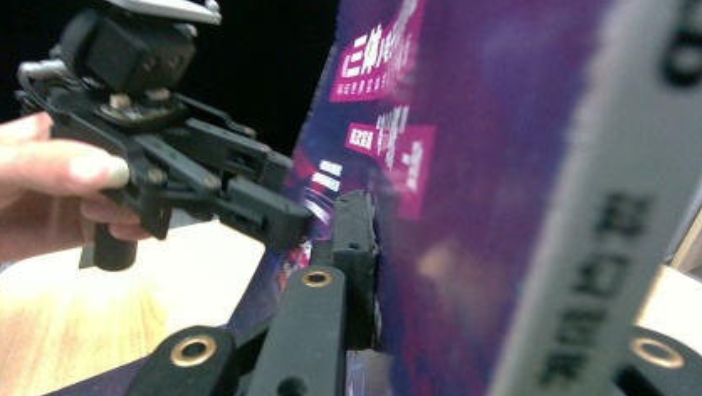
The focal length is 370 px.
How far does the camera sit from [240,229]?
0.560 ft

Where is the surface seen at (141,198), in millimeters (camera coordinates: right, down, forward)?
(-88, 0, 153)

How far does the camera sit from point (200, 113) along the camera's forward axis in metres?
0.23

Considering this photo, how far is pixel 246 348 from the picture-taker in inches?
2.87

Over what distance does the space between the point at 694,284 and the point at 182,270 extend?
49.6 centimetres

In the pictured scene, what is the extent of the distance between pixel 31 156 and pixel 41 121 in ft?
0.10

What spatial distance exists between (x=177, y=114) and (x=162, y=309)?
17.6 cm

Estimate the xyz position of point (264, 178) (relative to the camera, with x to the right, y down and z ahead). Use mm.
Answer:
(-51, -11, 214)

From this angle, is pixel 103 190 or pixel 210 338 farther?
pixel 103 190

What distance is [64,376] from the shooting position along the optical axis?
0.24 meters

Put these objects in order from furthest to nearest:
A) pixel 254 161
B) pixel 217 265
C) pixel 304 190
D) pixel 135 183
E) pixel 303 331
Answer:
pixel 217 265 > pixel 254 161 > pixel 304 190 > pixel 135 183 > pixel 303 331

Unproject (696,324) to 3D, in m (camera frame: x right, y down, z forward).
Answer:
(0.295, 0.108, 0.312)

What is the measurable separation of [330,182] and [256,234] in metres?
0.04

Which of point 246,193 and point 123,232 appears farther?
point 123,232

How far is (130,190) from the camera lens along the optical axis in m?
0.16

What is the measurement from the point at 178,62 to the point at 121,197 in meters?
0.09

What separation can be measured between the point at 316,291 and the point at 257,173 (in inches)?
6.29

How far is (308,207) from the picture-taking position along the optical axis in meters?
0.18

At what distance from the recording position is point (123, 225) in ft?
0.65

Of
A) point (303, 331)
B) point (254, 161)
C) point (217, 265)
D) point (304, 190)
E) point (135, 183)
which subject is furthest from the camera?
point (217, 265)

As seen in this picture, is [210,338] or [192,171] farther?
[192,171]

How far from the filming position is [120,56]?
170 millimetres

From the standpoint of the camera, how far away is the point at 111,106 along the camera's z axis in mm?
177
